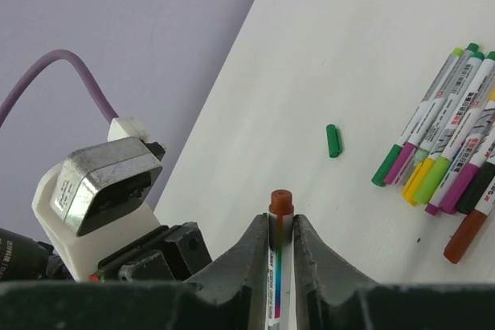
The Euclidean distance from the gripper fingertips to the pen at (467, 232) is 16.7 centimetres.
